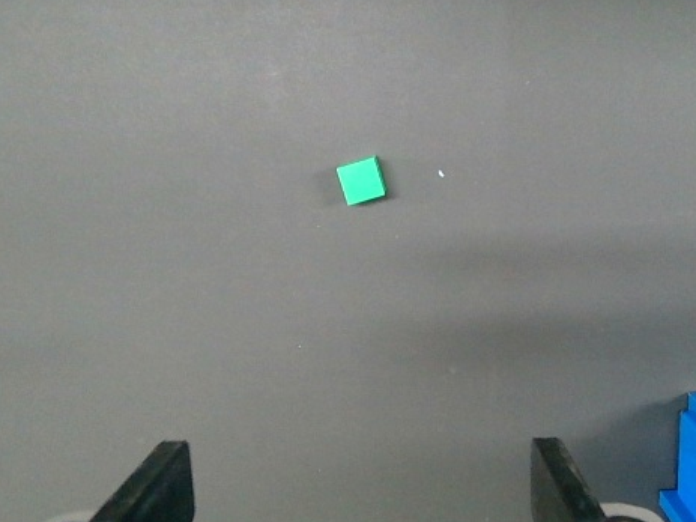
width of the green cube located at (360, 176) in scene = 3.8 centimeters
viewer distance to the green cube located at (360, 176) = 53.3 centimeters
